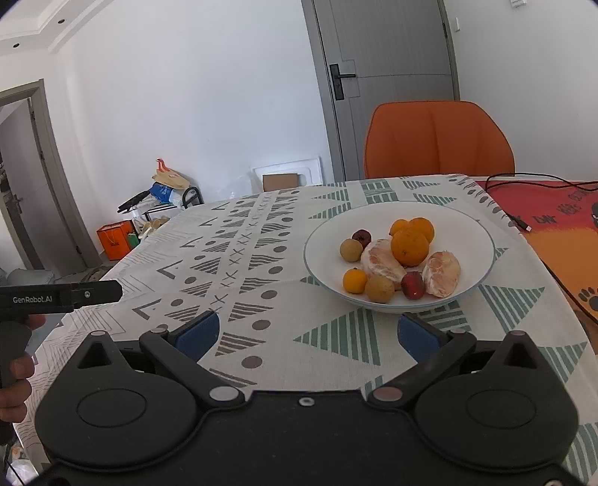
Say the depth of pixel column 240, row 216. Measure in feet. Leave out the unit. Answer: 2
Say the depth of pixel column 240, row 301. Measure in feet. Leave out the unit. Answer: 1
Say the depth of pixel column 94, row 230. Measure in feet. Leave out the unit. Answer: 7
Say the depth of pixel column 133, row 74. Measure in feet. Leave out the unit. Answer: 5
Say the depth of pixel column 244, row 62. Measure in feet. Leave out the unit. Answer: 5
